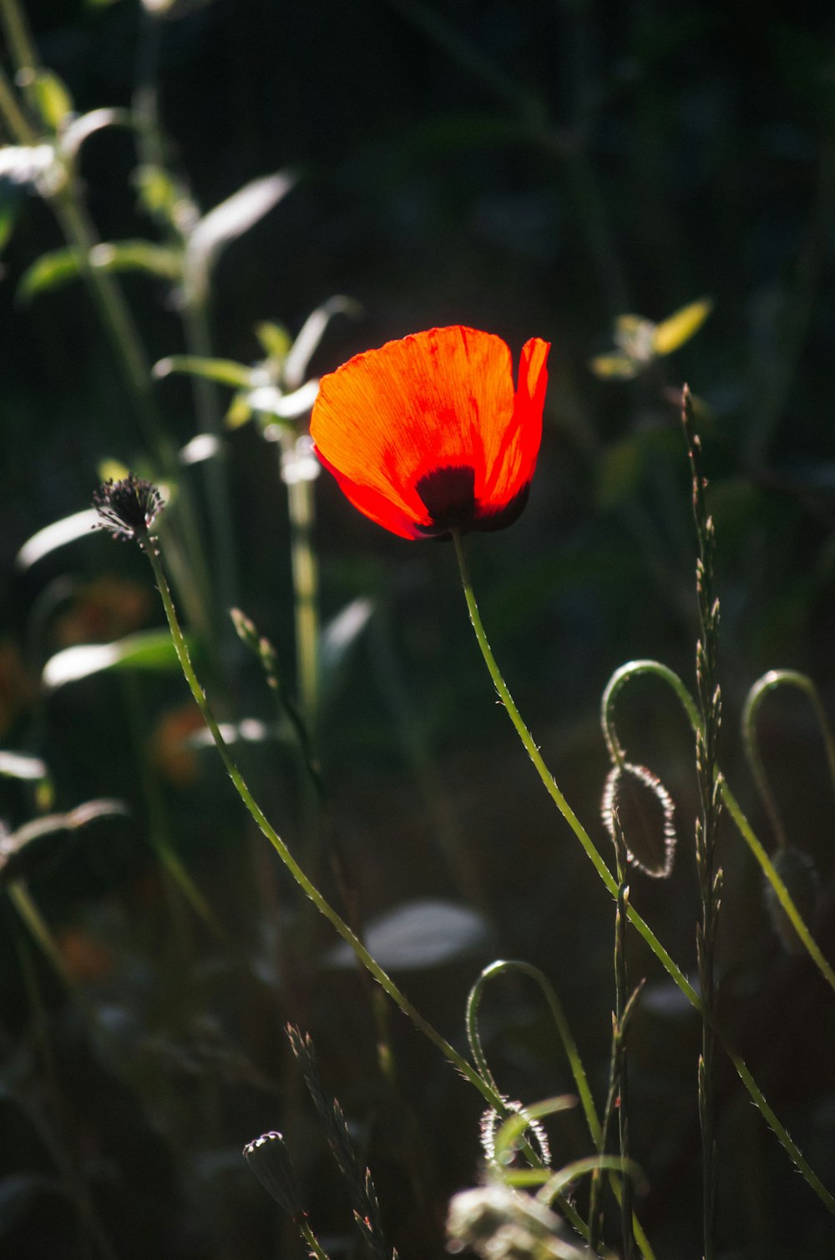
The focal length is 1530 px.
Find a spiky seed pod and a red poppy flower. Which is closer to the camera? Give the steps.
Spiky seed pod: at (641, 817), depth ~ 36.2 cm
Red poppy flower: at (434, 431), depth ~ 31.8 cm
Comparison: 31.8 < 36.2
Closer: red poppy flower
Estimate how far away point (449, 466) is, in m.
0.325
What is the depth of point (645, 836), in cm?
36.3
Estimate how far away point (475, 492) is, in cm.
33.0
